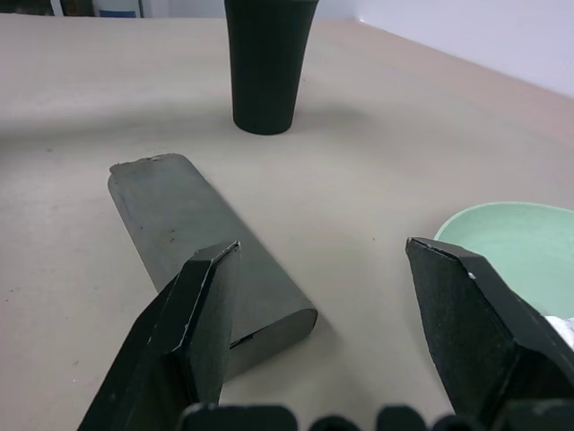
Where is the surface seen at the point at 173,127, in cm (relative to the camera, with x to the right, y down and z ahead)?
(-9.9, -8.2, 32.3)

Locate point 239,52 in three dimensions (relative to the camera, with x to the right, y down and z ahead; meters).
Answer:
(-0.034, -0.132, 0.284)

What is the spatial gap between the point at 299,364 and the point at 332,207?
12.2cm

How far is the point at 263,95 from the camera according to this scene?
11.83 inches

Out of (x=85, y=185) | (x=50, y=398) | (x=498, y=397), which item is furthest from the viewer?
(x=85, y=185)

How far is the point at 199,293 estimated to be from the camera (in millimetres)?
71

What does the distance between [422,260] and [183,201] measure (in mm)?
146

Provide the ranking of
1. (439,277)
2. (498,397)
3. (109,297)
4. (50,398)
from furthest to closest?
1. (109,297)
2. (50,398)
3. (439,277)
4. (498,397)

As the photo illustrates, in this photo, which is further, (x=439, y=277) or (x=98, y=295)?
(x=98, y=295)

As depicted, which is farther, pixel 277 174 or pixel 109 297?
pixel 277 174

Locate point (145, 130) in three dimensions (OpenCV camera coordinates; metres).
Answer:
(-0.120, -0.076, 0.311)

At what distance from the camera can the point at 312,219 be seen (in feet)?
0.790

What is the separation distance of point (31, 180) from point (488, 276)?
0.280 m

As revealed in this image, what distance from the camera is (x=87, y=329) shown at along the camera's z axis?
164mm

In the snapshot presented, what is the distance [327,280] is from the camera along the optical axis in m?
0.200

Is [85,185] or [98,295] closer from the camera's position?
[98,295]

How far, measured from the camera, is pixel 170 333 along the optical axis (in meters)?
0.063

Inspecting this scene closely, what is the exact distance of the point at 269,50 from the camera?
0.275 metres

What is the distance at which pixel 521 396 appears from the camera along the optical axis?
0.061m

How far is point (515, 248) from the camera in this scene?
0.212m

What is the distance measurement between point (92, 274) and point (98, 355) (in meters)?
0.050

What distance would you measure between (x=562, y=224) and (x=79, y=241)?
0.941 ft

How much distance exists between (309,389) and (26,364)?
120 millimetres
